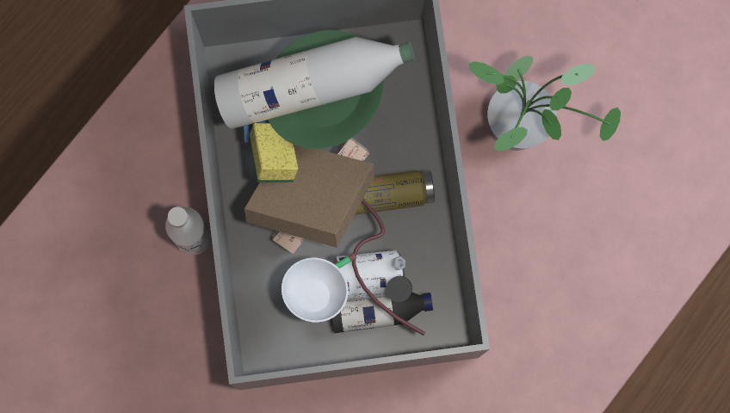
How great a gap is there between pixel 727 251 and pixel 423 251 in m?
1.04

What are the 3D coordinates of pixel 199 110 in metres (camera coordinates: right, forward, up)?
(-0.259, 2.348, 0.150)

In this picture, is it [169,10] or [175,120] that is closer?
[175,120]

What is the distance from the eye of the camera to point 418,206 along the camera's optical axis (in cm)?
251.4

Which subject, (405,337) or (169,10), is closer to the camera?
(405,337)

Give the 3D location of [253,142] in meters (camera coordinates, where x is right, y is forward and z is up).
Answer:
(-0.177, 2.392, 0.102)

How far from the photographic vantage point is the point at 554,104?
7.521 feet

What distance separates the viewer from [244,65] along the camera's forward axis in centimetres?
258.3

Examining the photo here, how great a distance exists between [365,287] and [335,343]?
0.16m

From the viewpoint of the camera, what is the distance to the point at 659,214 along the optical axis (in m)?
2.55

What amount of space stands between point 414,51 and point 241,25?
12.12 inches

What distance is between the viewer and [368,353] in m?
2.50

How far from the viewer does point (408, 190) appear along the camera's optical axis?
98.02 inches

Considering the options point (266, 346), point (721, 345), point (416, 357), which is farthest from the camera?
point (721, 345)

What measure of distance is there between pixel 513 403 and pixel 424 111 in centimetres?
51.7

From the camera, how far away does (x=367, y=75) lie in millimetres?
2299

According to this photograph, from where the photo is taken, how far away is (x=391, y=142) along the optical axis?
2.56m
